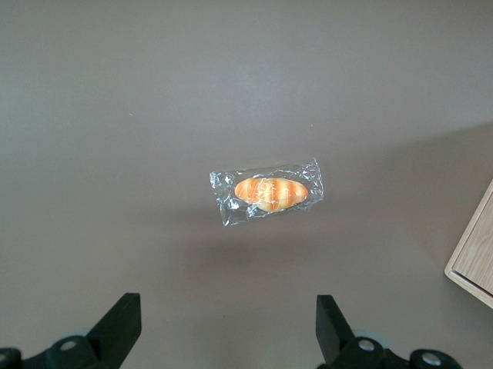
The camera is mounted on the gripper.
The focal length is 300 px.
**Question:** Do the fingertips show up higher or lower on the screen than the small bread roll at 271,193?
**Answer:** The fingertips are lower in the frame.

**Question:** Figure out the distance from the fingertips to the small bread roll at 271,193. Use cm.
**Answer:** 35.0 centimetres in a straight line.

